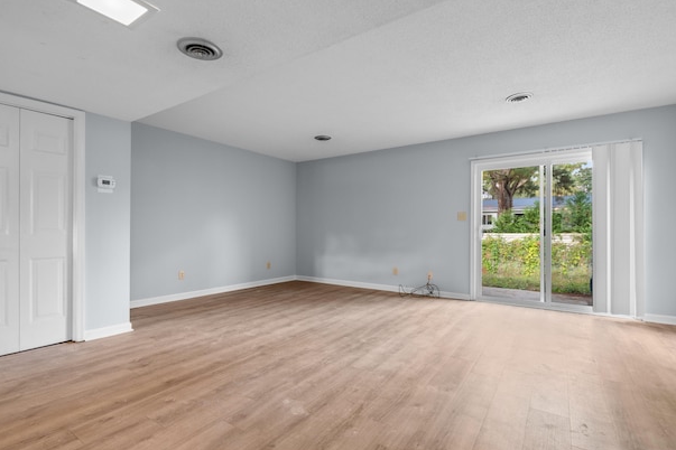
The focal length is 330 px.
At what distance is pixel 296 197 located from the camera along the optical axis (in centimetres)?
748

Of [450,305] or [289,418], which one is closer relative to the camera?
[289,418]

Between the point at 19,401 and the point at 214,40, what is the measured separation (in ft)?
8.92

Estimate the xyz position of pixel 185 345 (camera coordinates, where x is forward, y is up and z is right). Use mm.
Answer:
(3183, -1181, -1496)

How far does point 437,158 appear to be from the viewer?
18.5ft

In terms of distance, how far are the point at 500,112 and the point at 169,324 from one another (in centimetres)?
488

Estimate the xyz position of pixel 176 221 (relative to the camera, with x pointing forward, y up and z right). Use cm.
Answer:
(520, 6, -259)

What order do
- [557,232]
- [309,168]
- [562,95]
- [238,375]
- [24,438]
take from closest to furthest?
[24,438], [238,375], [562,95], [557,232], [309,168]

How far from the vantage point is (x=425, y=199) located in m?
5.75

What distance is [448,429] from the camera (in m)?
1.87

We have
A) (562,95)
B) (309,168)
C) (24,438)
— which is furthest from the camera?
(309,168)

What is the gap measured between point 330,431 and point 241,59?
2.52 metres

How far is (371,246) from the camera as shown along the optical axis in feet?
20.8

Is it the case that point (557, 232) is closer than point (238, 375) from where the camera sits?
No

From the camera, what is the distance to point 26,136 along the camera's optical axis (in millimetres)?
3051

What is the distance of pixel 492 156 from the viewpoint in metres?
5.10

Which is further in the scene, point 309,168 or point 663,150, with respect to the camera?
point 309,168

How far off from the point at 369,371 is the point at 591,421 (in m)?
1.43

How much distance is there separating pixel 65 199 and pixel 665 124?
686cm

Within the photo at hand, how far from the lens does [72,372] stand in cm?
260

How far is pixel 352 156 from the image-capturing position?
663 centimetres

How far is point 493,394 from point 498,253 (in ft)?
11.2

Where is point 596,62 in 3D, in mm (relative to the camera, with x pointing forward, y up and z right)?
(2915, 1448, 2298)
